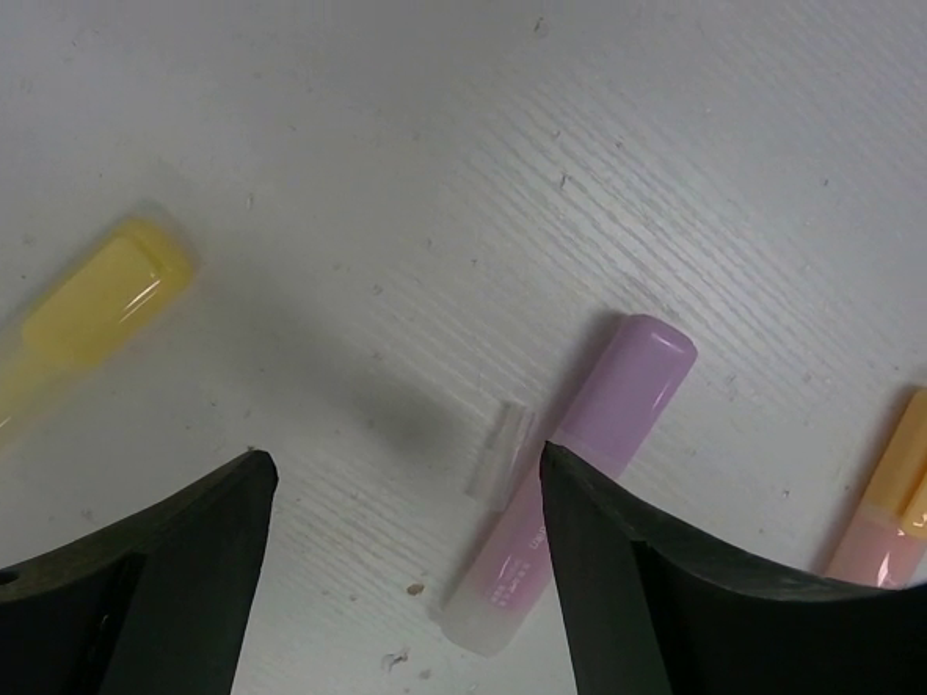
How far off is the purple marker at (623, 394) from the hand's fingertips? 6.9 cm
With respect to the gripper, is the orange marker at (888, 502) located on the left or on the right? right
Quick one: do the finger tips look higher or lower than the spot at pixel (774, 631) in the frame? higher
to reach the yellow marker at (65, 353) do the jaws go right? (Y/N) N
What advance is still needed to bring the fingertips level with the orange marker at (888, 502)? 1.3 cm
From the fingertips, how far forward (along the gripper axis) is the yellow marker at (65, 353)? 3.3 cm
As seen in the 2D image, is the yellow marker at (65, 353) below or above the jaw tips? above
